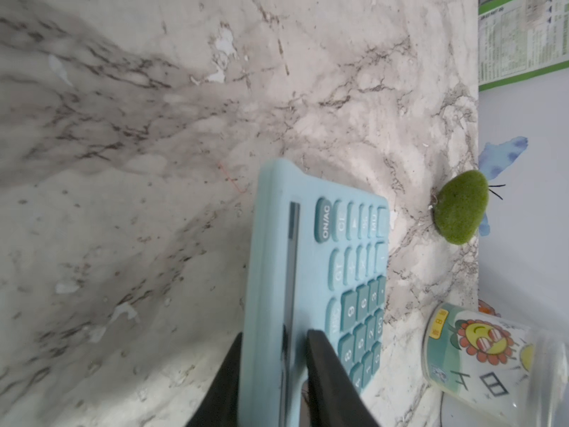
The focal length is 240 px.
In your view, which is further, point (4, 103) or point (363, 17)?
point (363, 17)

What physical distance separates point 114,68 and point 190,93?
0.086 feet

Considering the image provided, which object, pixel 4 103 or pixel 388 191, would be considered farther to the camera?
pixel 388 191

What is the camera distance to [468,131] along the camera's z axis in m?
0.30

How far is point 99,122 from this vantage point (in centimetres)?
7.9

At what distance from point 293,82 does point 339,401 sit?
0.13m

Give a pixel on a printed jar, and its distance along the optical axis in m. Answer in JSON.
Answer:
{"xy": [477, 351], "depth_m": 0.220}

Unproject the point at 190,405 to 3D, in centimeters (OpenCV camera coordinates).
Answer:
(-4.1, 7.8, 10.3)

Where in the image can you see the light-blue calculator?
(301, 265)

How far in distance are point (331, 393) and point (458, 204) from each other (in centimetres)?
22.9

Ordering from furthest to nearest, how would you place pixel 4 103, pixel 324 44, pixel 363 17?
pixel 363 17, pixel 324 44, pixel 4 103

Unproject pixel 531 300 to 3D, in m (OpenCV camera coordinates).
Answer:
(0.369, 0.122, 0.375)

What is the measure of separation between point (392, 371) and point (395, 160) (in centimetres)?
16.9

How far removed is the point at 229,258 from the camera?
0.11m

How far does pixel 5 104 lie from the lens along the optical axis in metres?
0.07

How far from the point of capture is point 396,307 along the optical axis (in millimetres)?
212

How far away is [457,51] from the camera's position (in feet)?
0.88

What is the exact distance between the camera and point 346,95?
15.7 centimetres

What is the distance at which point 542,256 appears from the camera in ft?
1.19
